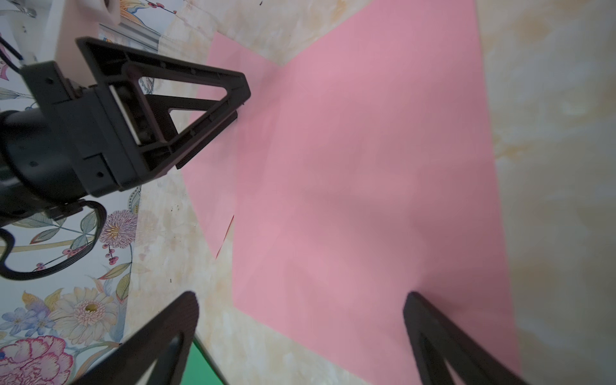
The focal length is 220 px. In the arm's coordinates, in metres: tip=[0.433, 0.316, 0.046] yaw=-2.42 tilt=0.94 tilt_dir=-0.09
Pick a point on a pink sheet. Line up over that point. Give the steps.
Pink sheet: at (369, 210)
Going straight down, the gripper lands at: (343, 291)
Error right in the image ≈ 0.017 m
Error up in the image ≈ 0.041 m
Image right, in the arm's axes = (cos(yaw), sin(yaw)) = (cos(-2.42), sin(-2.42)) = (-0.751, -0.661)
Image up, in the arm's axes = (-sin(yaw), cos(yaw)) = (0.661, -0.751)
Move = error right × image right + error up × image up = 0.017 × (-0.751, -0.661) + 0.041 × (0.661, -0.751) = (0.014, -0.042) m
New position = tip + move = (0.433, 0.316) + (0.014, -0.042) = (0.447, 0.274) m
Length of the move = √(0.014² + (-0.042)²) = 0.044 m
Already lined up (within 0.02 m)? 0.044 ≥ 0.02, so no
